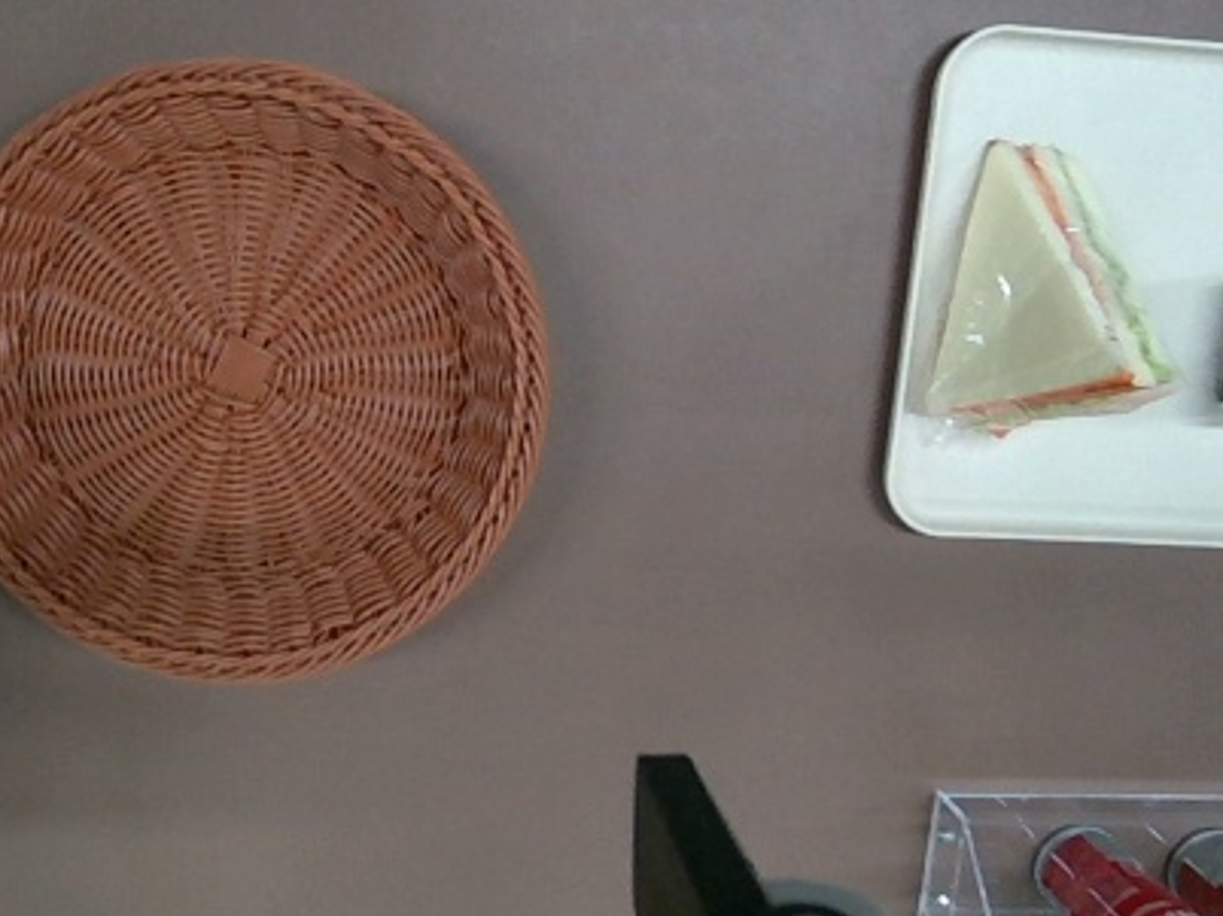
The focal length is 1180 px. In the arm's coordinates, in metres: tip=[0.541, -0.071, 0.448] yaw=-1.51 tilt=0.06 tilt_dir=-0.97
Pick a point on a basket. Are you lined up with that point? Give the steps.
Basket: pixel (229, 345)
Going straight down, the gripper lands at: (386, 370)
Error right in the picture ≈ -0.077 m
Error up in the picture ≈ 0.014 m
Picture right, in the arm's axes = (cos(yaw), sin(yaw)) = (cos(-1.51), sin(-1.51)) = (0.061, -0.998)
Picture up, in the arm's axes = (-sin(yaw), cos(yaw)) = (0.998, 0.061)
Move = error right × picture right + error up × picture up = -0.077 × (0.061, -0.998) + 0.014 × (0.998, 0.061) = (0.009, 0.078) m
New position = tip + move = (0.541, -0.071) + (0.009, 0.078) = (0.550, 0.007) m
Length of the move = √(0.009² + 0.078²) = 0.079 m
Lined up (within 0.02 m)? 0.079 ≥ 0.02, so no
